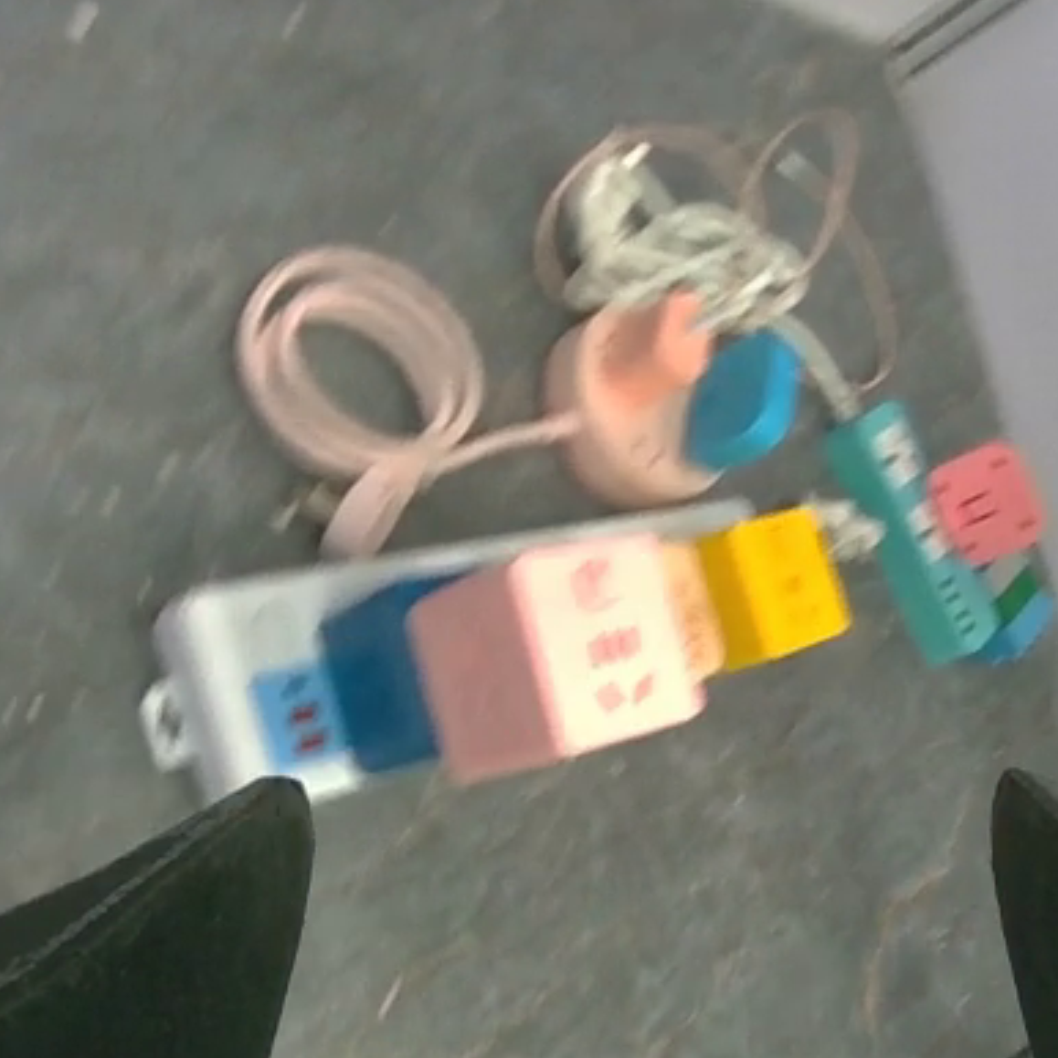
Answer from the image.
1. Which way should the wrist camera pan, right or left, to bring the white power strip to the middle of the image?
Left
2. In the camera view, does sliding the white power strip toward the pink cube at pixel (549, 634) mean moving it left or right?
Right
